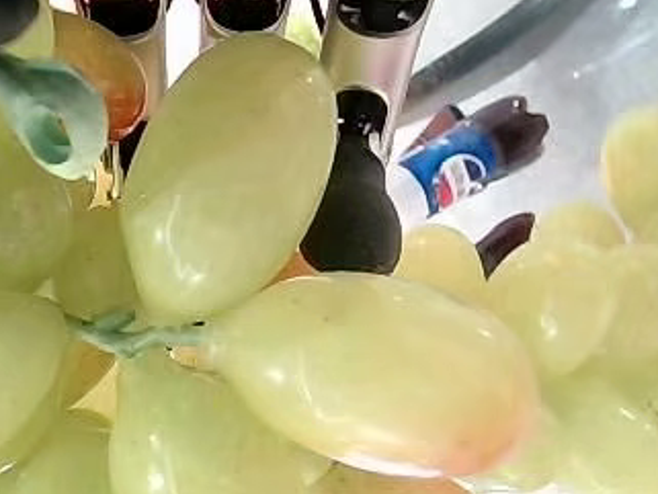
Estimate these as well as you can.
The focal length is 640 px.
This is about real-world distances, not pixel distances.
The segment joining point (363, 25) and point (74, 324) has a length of 0.076 meters.
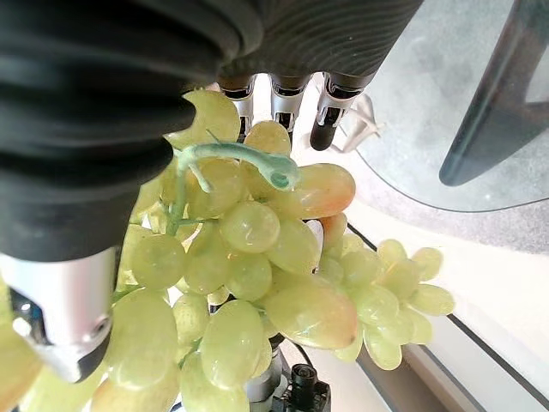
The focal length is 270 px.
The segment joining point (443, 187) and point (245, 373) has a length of 0.729 meters.
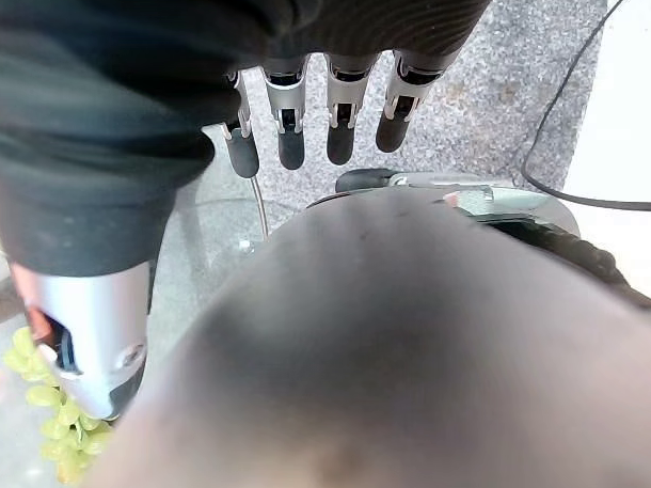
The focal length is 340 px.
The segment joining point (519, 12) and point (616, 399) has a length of 0.756 meters.
